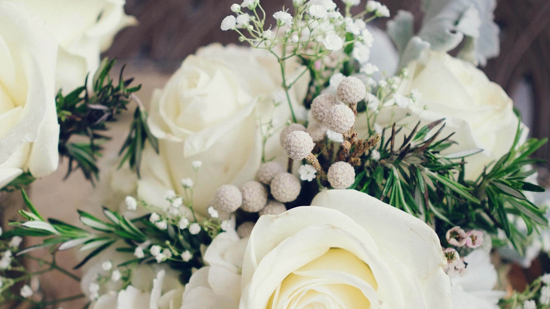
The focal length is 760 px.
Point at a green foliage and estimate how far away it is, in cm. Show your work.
Pixel: (119, 236)
Edge pixels: (5, 232), (207, 244)
Apparent size = √((207 − 5)² + (244 − 232)²) = 202 px
Physical size ≈ 7.2 cm
Depth = focal length × physical size ÷ apparent size = 760 × 7.2 ÷ 202 = 27.1 cm
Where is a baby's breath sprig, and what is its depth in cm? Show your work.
Pixel: (308, 34)
Edge pixels: (220, 27), (371, 39)
Apparent size = √((371 − 220)² + (39 − 27)²) = 151 px
Physical size ≈ 5.0 cm
Depth = focal length × physical size ÷ apparent size = 760 × 5.0 ÷ 151 = 25.2 cm
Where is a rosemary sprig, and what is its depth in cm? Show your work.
Pixel: (91, 117)
Edge pixels: (66, 174), (115, 59)
Apparent size = √((115 − 66)² + (174 − 59)²) = 125 px
Physical size ≈ 4.7 cm
Depth = focal length × physical size ÷ apparent size = 760 × 4.7 ÷ 125 = 28.6 cm
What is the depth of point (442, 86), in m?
0.27
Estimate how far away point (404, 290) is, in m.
0.22
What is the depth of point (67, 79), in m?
0.28
